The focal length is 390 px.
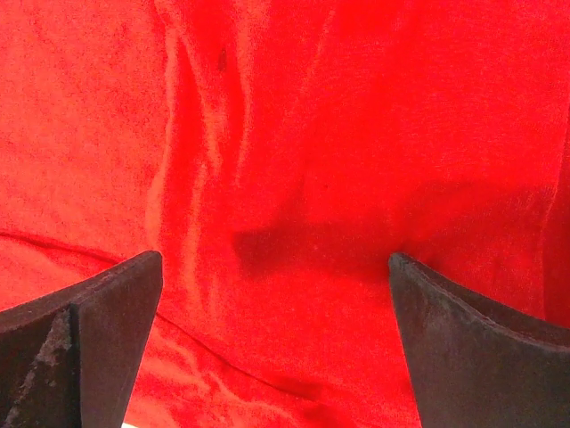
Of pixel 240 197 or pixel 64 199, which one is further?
pixel 64 199

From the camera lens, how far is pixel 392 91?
0.444 ft

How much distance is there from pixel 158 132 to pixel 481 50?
128 millimetres

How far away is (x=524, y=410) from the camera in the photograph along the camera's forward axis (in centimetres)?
6.4

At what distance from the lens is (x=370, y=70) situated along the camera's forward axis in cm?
13.5

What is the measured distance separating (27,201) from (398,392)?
0.678 feet

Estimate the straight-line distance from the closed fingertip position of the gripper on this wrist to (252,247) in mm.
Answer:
18

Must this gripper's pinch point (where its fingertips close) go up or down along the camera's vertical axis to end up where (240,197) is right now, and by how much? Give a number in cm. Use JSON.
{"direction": "up", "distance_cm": 2.5}

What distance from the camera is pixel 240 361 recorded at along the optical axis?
182 millimetres

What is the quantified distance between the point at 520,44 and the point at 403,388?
0.13 metres

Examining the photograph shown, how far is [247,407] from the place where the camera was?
0.609 ft

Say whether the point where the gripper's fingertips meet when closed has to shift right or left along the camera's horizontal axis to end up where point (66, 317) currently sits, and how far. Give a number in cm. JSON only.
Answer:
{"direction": "left", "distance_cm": 4.5}

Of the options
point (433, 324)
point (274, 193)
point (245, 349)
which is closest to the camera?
point (433, 324)

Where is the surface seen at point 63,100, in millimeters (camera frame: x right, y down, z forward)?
(-105, -54, 183)

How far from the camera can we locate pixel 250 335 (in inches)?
6.87

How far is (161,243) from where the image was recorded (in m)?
0.18

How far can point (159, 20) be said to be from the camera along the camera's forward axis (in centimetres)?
15.7

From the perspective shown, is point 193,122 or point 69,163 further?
point 69,163

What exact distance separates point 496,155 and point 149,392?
0.20 m

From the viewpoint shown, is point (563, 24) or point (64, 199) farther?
point (64, 199)

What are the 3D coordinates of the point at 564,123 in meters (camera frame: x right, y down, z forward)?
(0.090, -0.029, 0.122)

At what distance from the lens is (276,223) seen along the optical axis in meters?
0.16

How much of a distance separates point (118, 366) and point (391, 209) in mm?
105

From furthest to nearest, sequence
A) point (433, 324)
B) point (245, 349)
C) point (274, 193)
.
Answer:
point (245, 349)
point (274, 193)
point (433, 324)

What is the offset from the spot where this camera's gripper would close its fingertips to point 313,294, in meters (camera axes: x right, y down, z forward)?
(0.016, 0.016, 0.015)

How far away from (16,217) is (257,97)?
0.519ft

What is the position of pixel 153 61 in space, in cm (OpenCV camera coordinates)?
(-5.5, -6.4, 16.3)
